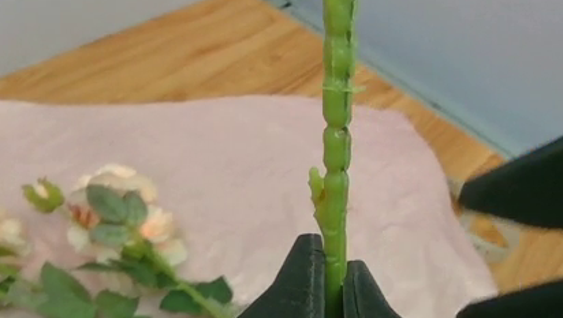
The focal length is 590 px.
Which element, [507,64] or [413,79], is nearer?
[507,64]

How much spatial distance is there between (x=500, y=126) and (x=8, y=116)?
0.593 m

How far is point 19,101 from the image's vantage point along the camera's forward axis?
0.649m

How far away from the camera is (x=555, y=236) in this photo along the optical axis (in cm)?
62.0

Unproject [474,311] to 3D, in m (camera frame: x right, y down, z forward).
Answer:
(0.056, 0.044, 0.164)

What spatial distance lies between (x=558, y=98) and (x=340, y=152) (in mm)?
688

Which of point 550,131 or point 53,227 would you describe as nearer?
point 53,227

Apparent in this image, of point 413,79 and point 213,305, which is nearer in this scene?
point 213,305

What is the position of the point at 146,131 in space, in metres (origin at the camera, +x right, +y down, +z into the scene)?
(-0.140, -0.028, 0.643)

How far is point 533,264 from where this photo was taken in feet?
1.930

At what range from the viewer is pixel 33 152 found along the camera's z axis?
1.974ft

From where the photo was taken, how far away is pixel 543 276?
578 mm

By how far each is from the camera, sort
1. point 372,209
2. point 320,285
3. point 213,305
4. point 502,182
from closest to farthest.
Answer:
1. point 320,285
2. point 502,182
3. point 213,305
4. point 372,209

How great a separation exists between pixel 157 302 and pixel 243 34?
0.417m

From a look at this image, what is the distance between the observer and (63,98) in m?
0.663

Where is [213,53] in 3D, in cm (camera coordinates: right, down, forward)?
(-8.2, -13.0, 76.0)

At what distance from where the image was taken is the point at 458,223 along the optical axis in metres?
0.588

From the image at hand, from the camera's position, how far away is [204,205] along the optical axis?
1.911ft

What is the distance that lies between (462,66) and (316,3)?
0.254 m

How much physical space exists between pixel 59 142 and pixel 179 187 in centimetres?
13.0

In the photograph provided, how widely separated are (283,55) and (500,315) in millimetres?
649

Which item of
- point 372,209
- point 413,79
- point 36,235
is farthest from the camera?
point 413,79

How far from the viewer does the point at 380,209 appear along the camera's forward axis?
0.586 meters
